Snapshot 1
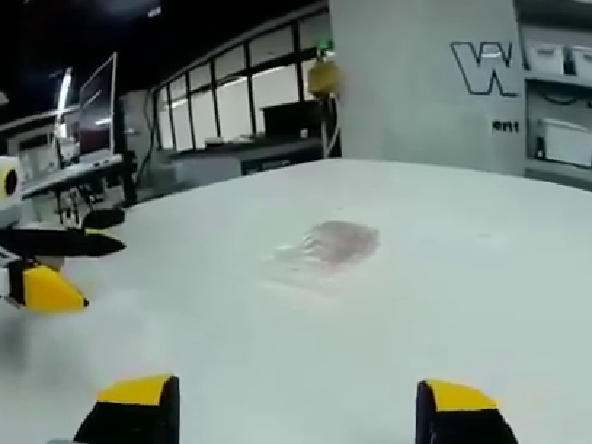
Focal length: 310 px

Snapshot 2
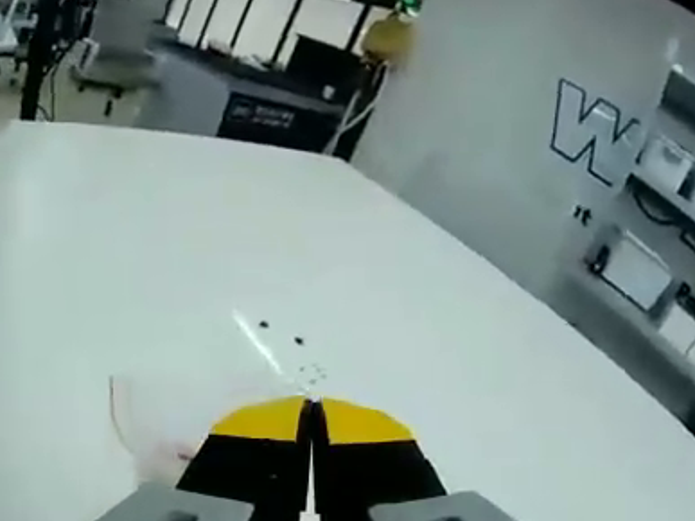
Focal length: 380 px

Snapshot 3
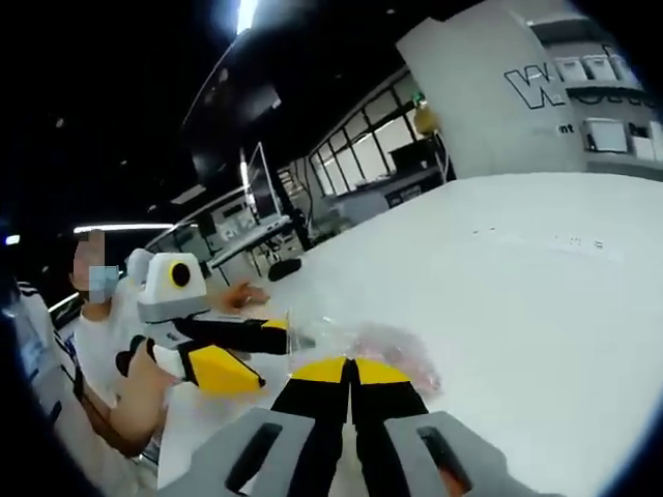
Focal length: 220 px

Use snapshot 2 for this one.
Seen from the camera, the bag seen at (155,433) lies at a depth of 0.2 m.
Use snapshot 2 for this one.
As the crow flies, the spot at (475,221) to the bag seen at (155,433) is 2.0 m.
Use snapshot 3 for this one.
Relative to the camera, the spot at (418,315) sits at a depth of 0.2 m.
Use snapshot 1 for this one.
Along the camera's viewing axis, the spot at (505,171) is 1.7 m out.
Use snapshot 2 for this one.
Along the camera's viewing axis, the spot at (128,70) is 2.1 m out.
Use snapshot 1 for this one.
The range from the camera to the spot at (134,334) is 0.2 m.
